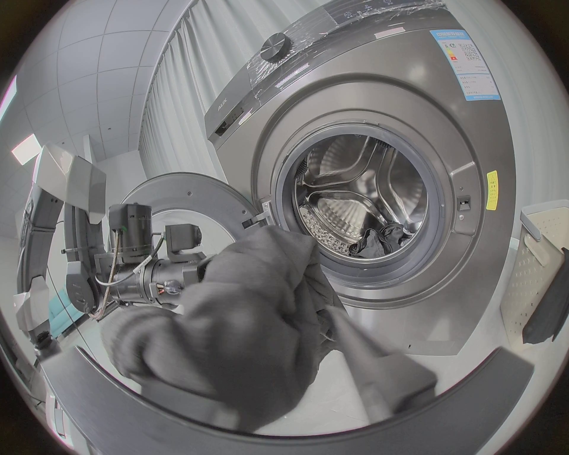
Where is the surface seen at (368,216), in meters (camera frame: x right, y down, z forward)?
(0.305, -0.042, 0.520)

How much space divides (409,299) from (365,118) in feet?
1.137

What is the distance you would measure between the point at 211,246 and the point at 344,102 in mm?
380

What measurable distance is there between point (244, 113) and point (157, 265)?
0.323 metres

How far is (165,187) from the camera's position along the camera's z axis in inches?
11.22

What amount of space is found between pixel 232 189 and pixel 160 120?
98.80 inches

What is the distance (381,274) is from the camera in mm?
278

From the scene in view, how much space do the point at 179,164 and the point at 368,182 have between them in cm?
206.2

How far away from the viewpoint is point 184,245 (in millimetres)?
152

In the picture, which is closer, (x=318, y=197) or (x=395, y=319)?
(x=395, y=319)

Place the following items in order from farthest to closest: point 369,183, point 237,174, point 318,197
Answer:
point 318,197
point 369,183
point 237,174

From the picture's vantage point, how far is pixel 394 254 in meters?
0.300

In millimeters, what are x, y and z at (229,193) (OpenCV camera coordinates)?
(-125, -77, 331)

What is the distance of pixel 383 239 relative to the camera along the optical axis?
423 mm

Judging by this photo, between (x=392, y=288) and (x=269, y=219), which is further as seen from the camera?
(x=269, y=219)

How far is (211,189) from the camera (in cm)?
31.8

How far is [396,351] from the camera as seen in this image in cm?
31.5

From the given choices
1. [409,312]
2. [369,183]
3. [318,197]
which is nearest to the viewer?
[409,312]

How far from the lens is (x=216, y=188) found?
321 millimetres

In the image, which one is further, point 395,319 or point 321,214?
point 321,214

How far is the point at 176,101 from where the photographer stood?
3.840 ft

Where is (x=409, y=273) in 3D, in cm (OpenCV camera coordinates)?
(22.9, 8.5, 22.9)

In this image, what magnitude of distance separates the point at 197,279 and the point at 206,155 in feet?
4.661
